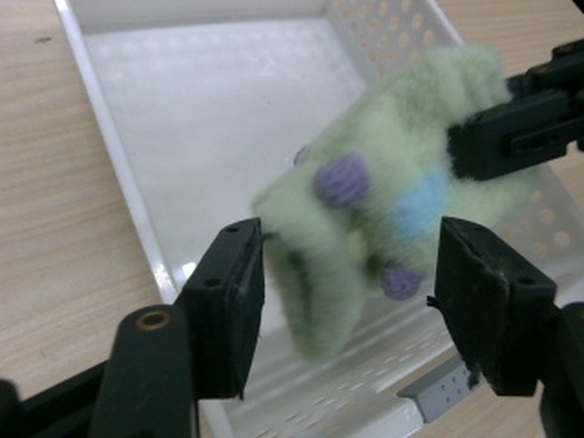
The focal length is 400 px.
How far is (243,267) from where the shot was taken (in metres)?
0.083

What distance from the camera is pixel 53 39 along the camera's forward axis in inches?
10.01

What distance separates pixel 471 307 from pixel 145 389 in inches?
2.54

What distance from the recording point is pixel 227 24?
298 mm

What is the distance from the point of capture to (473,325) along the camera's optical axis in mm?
82

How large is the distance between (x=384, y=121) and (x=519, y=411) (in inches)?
8.33

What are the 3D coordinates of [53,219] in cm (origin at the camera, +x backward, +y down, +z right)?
(-21.1, 0.0, -12.1)

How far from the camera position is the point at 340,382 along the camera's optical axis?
0.212 m

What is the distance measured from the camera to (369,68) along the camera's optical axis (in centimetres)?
31.0

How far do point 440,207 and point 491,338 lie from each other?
76mm

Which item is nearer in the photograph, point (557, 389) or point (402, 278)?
point (557, 389)

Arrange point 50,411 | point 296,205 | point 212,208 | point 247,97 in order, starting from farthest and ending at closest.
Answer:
point 247,97
point 212,208
point 296,205
point 50,411

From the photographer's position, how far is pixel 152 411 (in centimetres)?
5.1

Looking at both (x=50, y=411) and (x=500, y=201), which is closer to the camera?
(x=50, y=411)

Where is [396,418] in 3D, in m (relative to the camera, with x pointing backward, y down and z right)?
(-0.133, 0.069, 0.036)

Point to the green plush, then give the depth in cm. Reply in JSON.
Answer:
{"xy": [373, 205], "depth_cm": 13.9}

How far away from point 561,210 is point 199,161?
211 millimetres

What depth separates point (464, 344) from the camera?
0.282 feet
